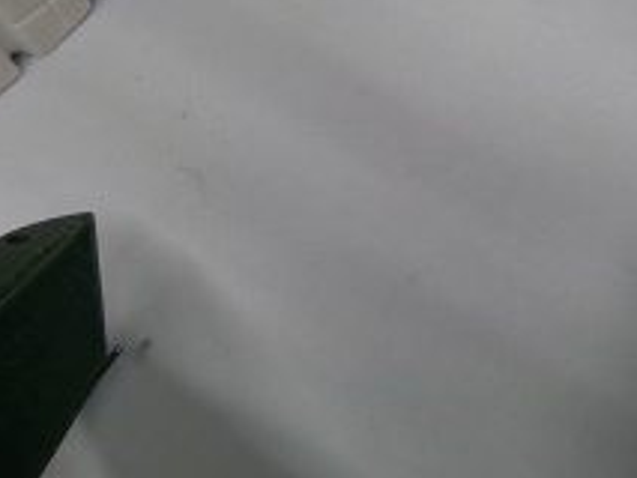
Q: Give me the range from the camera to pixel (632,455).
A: 4.6 in
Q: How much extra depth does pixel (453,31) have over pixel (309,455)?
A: 1.1 in
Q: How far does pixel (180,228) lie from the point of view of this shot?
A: 5.6 in
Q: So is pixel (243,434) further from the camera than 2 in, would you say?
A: yes
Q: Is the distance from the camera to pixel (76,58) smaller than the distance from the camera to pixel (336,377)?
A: no
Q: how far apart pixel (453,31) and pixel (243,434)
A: 4.0 in
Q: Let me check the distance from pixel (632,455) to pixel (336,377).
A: 2.2 in
